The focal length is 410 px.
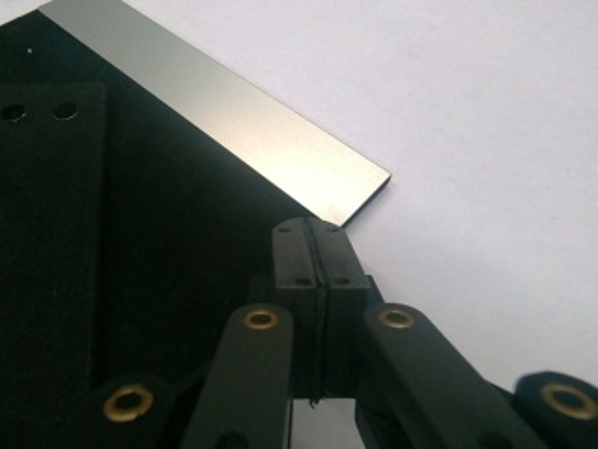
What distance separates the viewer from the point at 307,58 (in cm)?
16.5

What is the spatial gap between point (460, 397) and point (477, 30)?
178 millimetres

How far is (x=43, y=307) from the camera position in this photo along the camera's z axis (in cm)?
7.8

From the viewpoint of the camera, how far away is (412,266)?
12.0 centimetres

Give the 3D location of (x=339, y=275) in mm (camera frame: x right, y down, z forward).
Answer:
(7, 10, 77)

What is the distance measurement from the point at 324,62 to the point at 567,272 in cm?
11.2

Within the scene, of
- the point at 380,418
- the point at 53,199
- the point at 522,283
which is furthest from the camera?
the point at 522,283

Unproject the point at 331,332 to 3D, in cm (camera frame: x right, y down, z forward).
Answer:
(0.6, 2.0, 7.4)

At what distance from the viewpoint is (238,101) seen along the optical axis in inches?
5.76

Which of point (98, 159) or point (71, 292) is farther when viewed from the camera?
point (98, 159)

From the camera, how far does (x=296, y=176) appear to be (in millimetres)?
132

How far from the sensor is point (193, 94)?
146mm

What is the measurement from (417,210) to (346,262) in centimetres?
5.7

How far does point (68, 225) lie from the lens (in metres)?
0.089

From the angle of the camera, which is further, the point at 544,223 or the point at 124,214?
the point at 544,223

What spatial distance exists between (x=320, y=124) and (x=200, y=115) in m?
0.042

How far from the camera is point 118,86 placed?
0.132 metres

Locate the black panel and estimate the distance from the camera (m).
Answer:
(62,234), 0.087 m
